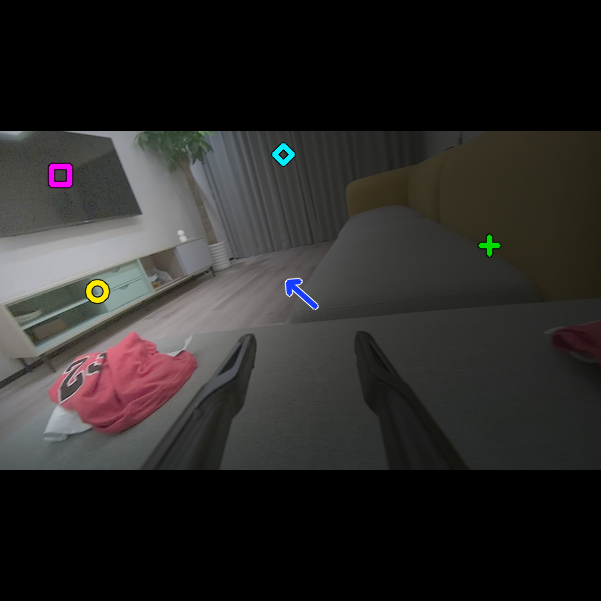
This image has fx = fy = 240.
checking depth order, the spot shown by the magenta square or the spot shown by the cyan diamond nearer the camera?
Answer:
The spot shown by the magenta square.
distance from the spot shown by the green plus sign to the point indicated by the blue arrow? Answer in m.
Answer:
About 1.52 m.
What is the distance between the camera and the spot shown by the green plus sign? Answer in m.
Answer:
About 0.76 m.
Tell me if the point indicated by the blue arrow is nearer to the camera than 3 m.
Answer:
Yes.
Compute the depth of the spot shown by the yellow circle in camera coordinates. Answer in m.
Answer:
About 1.85 m.
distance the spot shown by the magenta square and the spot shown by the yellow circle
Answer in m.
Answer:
About 1.00 m.
